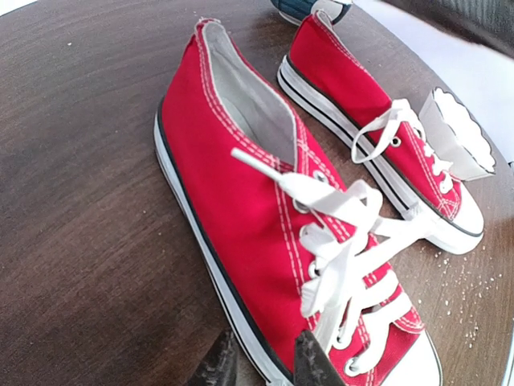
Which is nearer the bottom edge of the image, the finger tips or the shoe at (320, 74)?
the finger tips
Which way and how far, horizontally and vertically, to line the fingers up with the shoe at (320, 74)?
right 4.2 centimeters and up 9.8 centimeters
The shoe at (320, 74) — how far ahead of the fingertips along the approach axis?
16.0 centimeters
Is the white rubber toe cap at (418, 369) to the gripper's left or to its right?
right
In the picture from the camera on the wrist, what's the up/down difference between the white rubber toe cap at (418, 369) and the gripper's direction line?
down 3.8 centimeters
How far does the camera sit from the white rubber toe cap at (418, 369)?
10.7 centimeters
